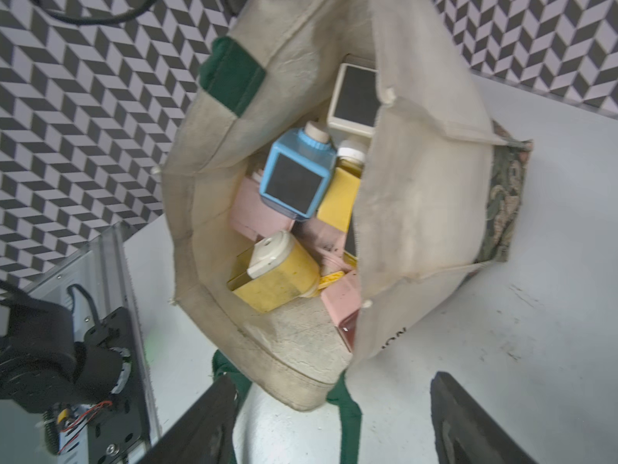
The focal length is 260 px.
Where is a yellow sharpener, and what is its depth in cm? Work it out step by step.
Position in the image: (276, 269)
Edge pixels: (241, 299), (308, 253)
Apparent span = sqrt((308 - 241)^2 + (299 - 253)^2) = 81 px
Real span ≈ 8.7 cm
Distance = focal length * real span / apparent span = 260 * 8.7 / 81 = 27.9 cm
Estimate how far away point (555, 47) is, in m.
0.392
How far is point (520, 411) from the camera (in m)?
0.229
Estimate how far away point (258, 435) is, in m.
0.278
